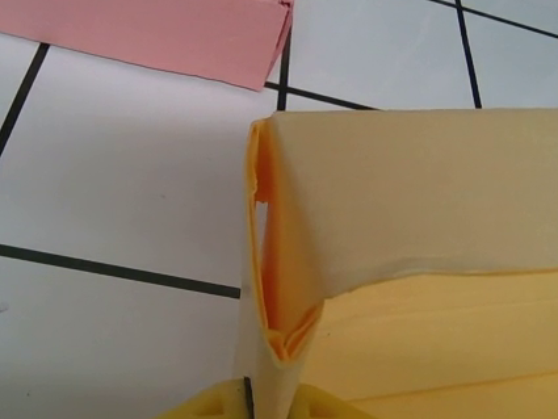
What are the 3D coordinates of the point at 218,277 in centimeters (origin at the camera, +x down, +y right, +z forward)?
(2.3, -2.0, 17.4)

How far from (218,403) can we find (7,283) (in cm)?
10.4

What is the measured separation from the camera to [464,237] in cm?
6.8

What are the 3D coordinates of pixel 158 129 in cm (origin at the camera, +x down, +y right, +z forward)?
(-3.1, -4.7, 20.0)

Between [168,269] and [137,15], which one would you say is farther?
[137,15]

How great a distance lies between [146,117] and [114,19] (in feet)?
0.127

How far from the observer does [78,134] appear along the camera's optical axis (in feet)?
0.621

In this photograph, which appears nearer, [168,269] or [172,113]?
[168,269]

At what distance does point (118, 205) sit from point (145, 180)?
14mm

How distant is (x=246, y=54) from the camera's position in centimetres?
20.9

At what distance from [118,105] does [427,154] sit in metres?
0.153

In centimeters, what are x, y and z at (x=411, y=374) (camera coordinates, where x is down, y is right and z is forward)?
(4.6, 3.7, 14.4)

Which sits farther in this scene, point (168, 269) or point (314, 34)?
point (314, 34)

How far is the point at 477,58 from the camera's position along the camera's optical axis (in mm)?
283

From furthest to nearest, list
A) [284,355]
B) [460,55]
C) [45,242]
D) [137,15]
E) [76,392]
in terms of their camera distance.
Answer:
[460,55]
[137,15]
[45,242]
[76,392]
[284,355]

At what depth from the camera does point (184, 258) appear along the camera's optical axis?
175 mm

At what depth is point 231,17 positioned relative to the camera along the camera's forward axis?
196 mm

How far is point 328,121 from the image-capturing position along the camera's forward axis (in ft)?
0.269

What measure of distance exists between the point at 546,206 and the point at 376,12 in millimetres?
233

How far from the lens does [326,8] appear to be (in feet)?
0.887

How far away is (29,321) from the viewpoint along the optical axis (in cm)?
15.0

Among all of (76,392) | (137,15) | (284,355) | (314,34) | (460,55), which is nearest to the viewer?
(284,355)

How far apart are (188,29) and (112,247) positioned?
0.089m
